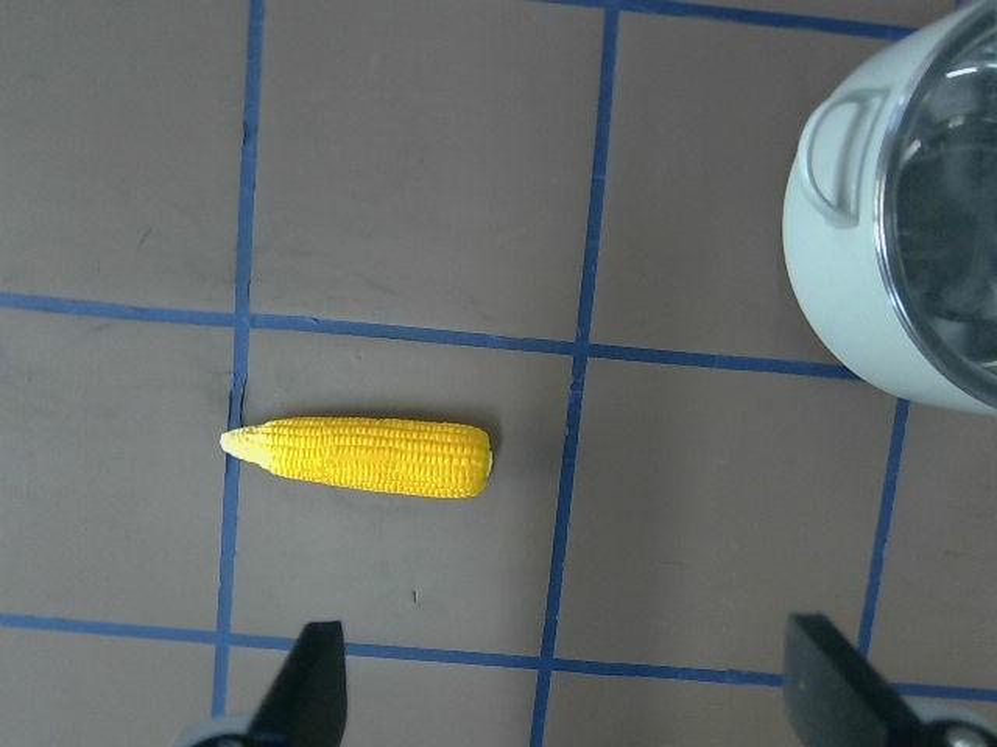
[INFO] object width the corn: 1.8 inches
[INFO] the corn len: 7.3 inches
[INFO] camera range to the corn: 18.7 inches
